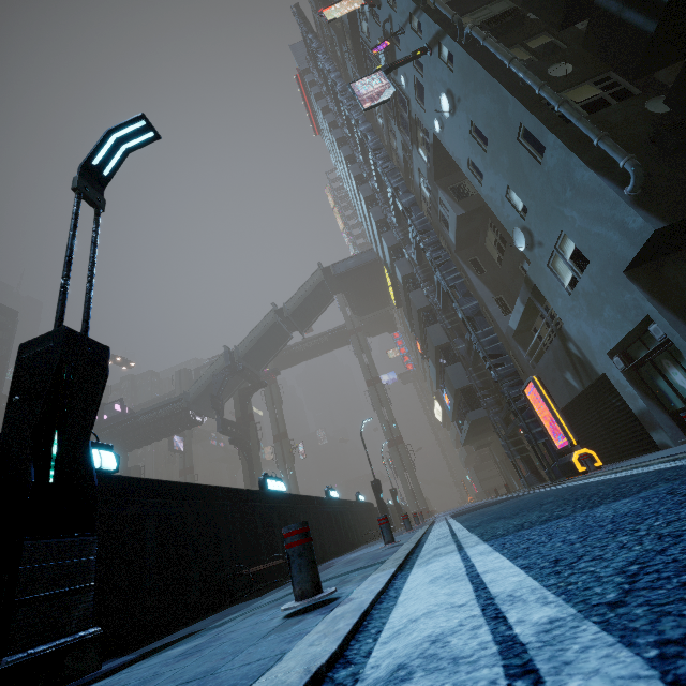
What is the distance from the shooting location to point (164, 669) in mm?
2178

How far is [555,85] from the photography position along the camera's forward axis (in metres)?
9.86

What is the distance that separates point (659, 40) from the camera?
7473 mm

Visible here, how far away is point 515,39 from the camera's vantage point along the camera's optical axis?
36.8ft

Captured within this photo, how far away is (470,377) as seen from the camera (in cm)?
1939

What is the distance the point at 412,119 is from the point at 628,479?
67.2 ft

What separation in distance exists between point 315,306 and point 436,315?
2168 centimetres

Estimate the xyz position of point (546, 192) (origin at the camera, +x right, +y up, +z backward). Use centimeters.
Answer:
(610, 452, -1030)

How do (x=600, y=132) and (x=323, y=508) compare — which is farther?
(x=323, y=508)

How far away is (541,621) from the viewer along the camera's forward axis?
3.37ft

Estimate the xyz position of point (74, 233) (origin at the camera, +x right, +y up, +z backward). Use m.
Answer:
(-3.53, 1.44, -4.50)

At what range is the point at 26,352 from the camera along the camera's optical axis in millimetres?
3529

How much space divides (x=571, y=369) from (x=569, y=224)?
18.3 ft

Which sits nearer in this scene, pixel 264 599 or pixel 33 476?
pixel 33 476

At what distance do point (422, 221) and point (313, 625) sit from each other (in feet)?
64.3

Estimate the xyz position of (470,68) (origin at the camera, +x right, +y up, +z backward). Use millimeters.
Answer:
(4348, 9412, -11742)

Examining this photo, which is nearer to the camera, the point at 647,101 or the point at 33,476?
the point at 33,476

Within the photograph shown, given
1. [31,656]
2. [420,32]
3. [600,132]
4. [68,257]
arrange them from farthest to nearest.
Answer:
[420,32] → [600,132] → [68,257] → [31,656]

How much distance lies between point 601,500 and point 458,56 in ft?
48.3

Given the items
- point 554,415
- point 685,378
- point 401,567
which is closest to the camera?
point 401,567

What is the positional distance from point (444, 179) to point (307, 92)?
34758 mm

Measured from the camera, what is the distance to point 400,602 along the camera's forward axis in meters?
2.02

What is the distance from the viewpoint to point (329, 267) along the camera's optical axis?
39.4 meters
